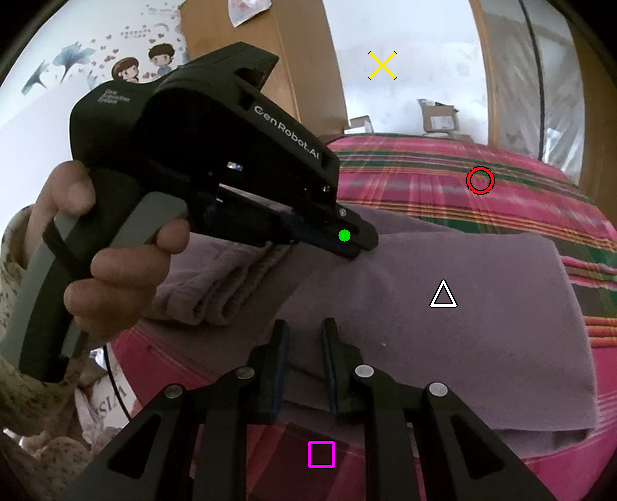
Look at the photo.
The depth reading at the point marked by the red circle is 27.5 centimeters.
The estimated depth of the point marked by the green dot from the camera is 13.7 centimeters.
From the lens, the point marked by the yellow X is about 104.1 centimeters away.
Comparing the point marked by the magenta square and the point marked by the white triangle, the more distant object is the point marked by the white triangle.
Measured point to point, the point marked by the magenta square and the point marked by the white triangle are 10.4 centimeters apart.
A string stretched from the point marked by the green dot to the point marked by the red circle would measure 29.9 centimeters.
